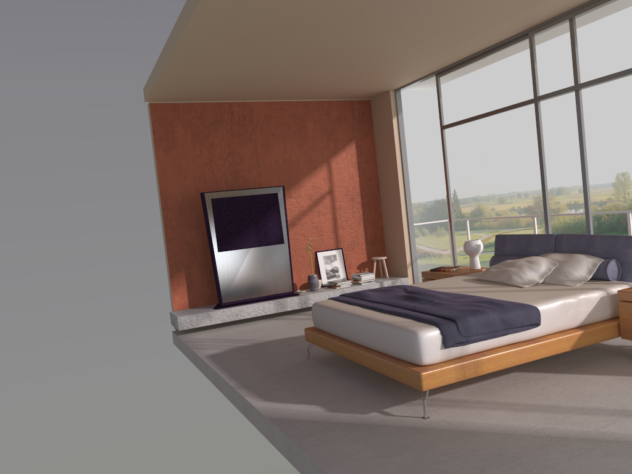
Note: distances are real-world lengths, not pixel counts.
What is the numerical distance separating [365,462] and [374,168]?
6.33m

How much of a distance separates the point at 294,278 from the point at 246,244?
3.71ft

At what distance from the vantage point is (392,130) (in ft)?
27.6

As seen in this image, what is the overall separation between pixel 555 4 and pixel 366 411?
4.19 meters

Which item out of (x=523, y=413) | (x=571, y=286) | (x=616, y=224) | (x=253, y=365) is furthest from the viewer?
(x=616, y=224)

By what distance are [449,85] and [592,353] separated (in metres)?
21.4

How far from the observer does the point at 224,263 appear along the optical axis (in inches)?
292

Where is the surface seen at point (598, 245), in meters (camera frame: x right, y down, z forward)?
(2.57, 0.08, 4.98)

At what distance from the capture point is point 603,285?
4542 millimetres

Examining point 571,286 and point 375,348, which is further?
point 571,286

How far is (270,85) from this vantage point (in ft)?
23.8

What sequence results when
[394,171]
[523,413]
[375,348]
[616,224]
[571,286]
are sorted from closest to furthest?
[523,413], [375,348], [571,286], [394,171], [616,224]

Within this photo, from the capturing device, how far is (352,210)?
874cm

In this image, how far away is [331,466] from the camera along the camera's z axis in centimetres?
308

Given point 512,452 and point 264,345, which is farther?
point 264,345

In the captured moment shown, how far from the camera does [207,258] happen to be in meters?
7.78

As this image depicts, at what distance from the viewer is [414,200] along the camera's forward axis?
2508cm

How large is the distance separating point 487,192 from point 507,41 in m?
18.8

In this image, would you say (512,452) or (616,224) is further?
(616,224)

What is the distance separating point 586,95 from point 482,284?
69.2 ft

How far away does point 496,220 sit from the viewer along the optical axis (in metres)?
24.2

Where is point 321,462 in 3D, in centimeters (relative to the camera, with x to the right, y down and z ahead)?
(3, 129, 314)

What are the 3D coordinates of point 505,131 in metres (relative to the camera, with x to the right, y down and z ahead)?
(8.24, -4.61, 23.84)
